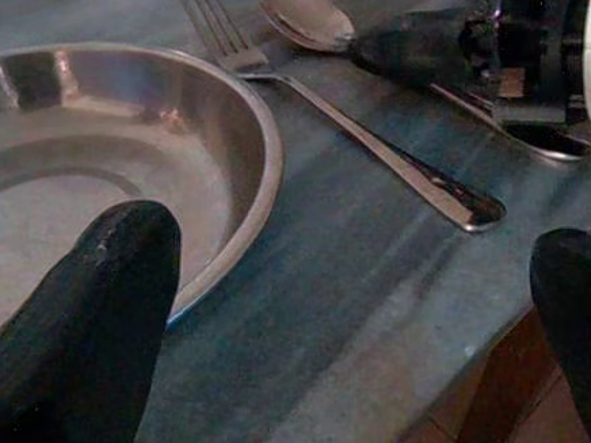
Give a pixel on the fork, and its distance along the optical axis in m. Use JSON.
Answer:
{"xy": [391, 157], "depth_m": 0.206}

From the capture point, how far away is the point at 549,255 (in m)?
0.094

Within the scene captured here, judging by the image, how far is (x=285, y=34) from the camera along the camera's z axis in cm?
27.2

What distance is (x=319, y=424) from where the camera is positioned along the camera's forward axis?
13.4 cm

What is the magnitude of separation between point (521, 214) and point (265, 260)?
0.290ft

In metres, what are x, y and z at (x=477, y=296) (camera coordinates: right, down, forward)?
(0.054, 0.022, 0.162)

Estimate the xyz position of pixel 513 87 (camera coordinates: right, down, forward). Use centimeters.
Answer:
(7.8, -4.8, 19.2)

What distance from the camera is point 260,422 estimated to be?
135mm

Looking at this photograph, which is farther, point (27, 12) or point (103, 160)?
point (27, 12)

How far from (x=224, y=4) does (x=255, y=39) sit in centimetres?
5.3

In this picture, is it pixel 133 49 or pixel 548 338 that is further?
pixel 133 49

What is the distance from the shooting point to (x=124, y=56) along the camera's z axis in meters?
0.213

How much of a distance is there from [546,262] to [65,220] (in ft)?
0.498

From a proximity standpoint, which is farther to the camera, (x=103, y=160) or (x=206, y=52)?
(x=206, y=52)

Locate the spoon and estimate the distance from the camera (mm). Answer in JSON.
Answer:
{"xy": [302, 11], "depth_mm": 284}

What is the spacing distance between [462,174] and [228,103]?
8.9 cm

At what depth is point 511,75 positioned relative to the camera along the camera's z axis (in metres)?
0.190

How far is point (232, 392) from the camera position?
0.140 m

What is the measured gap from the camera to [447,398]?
0.141 meters
